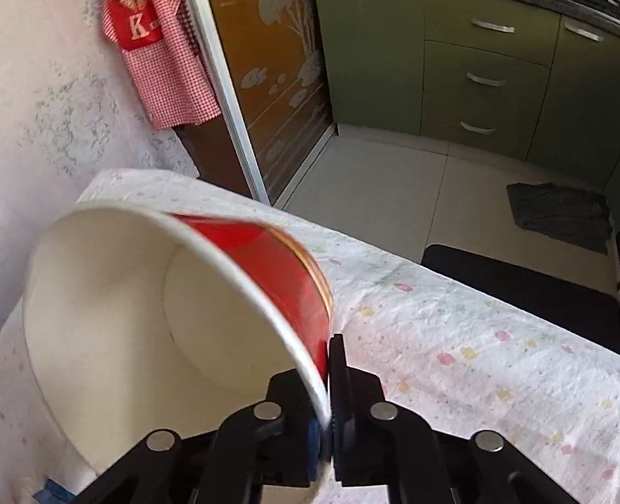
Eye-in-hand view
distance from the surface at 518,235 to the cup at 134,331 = 49 inches
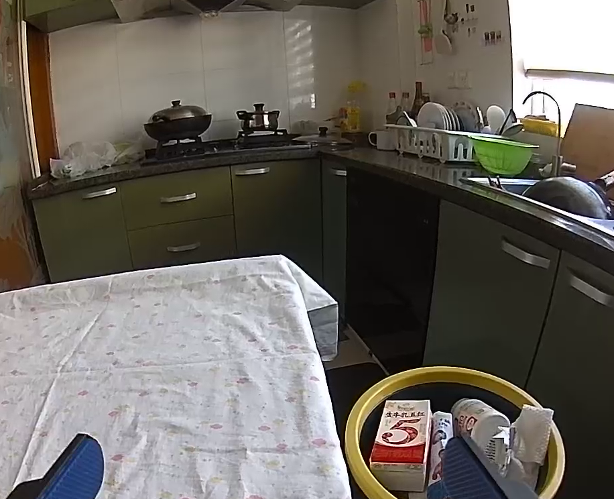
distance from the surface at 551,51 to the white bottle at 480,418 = 55 inches
